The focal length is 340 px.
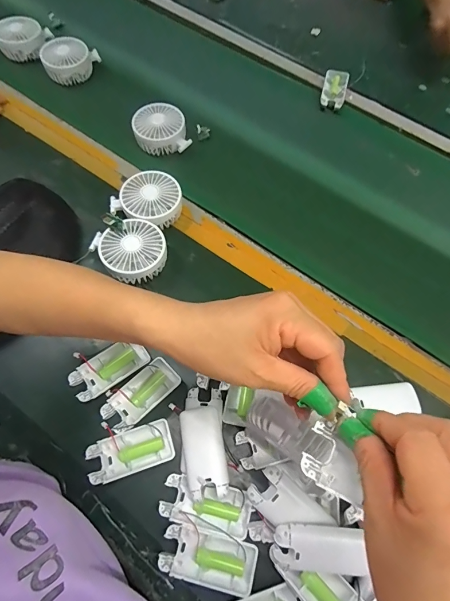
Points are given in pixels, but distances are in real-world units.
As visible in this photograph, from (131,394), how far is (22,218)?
0.279 meters

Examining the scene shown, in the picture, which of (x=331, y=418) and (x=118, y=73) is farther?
(x=118, y=73)

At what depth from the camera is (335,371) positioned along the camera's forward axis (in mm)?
217

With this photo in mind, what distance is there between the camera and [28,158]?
58.1 cm

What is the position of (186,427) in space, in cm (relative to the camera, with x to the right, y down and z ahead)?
(-4.3, 14.1, 37.7)

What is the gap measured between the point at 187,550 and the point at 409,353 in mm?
356

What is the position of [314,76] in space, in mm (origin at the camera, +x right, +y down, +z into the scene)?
(181, -451, 710)

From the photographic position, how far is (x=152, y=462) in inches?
14.66

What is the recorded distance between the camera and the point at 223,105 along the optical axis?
0.712 metres

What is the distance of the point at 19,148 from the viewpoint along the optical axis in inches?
23.22

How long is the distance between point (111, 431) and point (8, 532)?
166mm

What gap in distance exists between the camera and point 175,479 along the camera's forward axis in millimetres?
366

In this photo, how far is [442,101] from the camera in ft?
2.293

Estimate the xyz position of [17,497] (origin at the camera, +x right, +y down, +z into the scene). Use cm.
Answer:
(-14.9, 14.2, 24.5)

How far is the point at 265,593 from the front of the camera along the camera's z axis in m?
0.326

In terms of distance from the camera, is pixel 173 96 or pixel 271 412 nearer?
pixel 271 412

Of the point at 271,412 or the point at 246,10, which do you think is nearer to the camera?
the point at 271,412

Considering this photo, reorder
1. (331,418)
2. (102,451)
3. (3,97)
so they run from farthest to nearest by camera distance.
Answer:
(3,97)
(102,451)
(331,418)

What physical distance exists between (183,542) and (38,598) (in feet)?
0.547

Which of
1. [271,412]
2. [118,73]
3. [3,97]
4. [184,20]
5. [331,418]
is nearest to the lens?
[331,418]

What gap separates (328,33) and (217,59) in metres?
0.273

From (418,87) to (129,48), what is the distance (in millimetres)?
581

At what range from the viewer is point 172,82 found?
699 millimetres
